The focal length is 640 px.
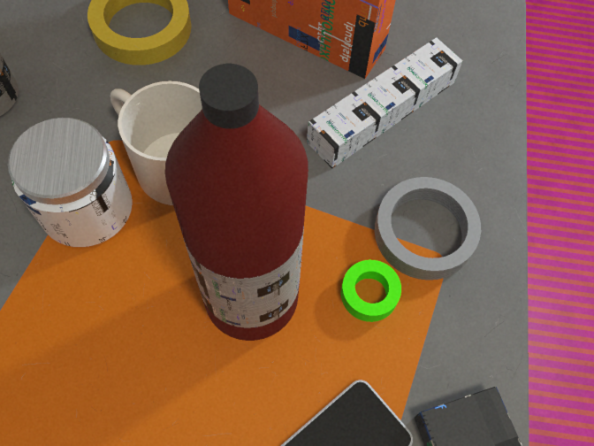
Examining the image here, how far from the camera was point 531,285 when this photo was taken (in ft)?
5.161

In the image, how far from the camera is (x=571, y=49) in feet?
6.285

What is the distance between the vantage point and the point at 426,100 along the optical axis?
710mm

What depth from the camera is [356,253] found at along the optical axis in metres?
0.632

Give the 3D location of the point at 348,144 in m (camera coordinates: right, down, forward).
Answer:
(0.053, -0.080, 0.655)

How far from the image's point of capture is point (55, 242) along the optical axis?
630mm

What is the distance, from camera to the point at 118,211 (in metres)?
0.607

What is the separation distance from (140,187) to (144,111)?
0.078m

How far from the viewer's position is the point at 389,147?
0.688m

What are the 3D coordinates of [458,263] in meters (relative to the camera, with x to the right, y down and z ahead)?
(0.153, 0.038, 0.604)

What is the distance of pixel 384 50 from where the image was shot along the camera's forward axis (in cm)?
74.5

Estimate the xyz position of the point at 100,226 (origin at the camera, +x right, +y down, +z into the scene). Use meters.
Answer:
(-0.179, 0.003, 0.599)

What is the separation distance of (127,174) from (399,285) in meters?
0.295

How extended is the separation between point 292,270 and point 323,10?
0.319 meters

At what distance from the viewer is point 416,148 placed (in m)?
0.689

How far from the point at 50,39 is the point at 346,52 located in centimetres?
33.2

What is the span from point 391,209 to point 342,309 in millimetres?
109
